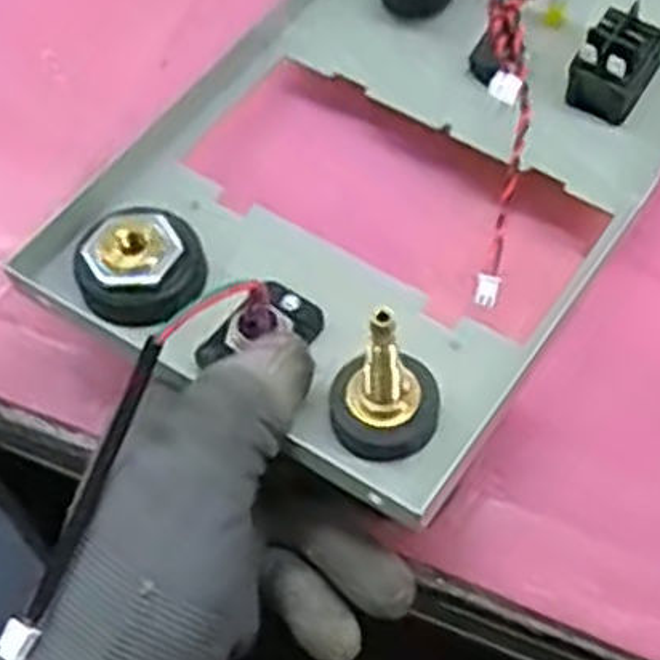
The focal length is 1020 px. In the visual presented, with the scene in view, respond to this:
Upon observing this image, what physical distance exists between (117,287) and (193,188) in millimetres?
51

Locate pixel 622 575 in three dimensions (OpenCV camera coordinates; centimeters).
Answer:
(9.2, 7.7, 30.9)

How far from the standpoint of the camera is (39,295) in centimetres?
32.0

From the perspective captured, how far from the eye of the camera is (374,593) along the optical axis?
0.935ft

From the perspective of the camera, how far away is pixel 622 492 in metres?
0.317

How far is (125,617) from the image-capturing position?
0.854ft

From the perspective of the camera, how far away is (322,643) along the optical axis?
0.932 feet

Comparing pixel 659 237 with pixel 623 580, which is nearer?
pixel 623 580

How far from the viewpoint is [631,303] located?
1.129 feet

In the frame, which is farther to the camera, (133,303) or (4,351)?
(4,351)

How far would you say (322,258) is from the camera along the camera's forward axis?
32.7 centimetres

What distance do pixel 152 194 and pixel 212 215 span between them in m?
0.019

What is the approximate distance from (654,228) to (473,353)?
3.74 inches

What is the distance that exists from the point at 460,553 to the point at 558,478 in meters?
0.040

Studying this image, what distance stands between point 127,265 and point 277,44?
0.110m

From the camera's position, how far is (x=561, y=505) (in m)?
0.316

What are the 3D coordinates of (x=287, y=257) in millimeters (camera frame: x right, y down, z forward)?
(-13, -22, 327)

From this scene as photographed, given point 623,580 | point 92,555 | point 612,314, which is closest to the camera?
point 92,555

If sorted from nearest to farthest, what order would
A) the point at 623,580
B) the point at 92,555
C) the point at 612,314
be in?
the point at 92,555
the point at 623,580
the point at 612,314

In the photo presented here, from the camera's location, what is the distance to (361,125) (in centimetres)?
37.7

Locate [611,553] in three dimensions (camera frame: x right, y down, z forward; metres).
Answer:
(0.089, 0.070, 0.311)

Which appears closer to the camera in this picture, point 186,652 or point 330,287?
point 186,652

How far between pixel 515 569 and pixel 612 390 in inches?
2.69
